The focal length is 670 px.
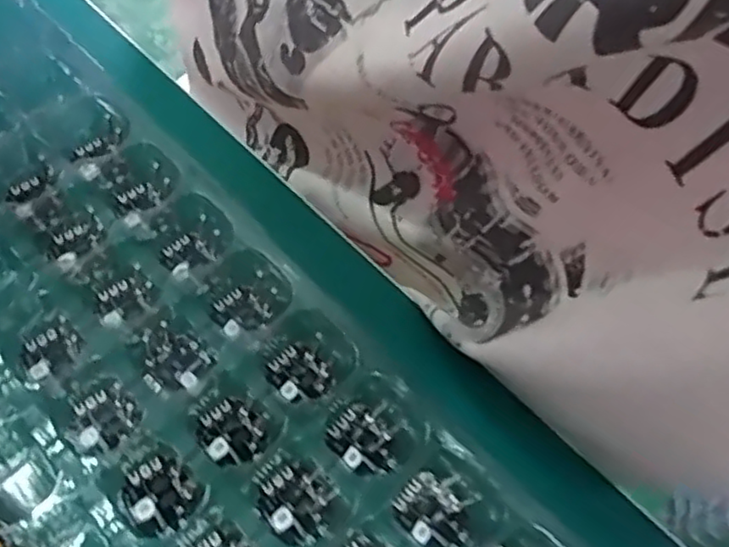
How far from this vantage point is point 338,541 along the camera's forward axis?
221mm

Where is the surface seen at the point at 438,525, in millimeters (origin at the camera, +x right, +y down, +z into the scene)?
(23, 83, 232)

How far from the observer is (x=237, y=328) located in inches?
9.74

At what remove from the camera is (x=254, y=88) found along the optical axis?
0.295 m

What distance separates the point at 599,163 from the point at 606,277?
32 mm

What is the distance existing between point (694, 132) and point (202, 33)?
233mm

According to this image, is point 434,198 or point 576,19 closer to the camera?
point 576,19

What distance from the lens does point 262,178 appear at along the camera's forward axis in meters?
0.302

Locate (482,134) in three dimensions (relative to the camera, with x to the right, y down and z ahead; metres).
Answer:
(0.037, -0.046, 0.237)

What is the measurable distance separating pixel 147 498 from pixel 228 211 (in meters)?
0.104

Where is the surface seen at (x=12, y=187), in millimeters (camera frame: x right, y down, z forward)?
(-143, -35, 251)

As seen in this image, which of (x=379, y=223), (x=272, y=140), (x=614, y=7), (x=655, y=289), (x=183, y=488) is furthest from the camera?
(x=272, y=140)

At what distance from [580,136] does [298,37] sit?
0.350 ft

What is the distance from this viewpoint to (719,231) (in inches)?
6.83

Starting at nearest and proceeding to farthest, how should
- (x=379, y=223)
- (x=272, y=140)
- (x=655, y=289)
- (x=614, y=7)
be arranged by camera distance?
1. (x=614, y=7)
2. (x=655, y=289)
3. (x=379, y=223)
4. (x=272, y=140)

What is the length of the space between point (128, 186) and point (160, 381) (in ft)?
0.279

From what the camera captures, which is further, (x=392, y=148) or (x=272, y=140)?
(x=272, y=140)

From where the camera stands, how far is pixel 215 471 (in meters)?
0.222

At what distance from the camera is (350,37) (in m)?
0.232

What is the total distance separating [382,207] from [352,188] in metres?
0.021

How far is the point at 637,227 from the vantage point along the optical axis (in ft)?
0.643

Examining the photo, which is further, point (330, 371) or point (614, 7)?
point (330, 371)

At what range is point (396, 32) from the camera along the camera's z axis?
21.3 cm
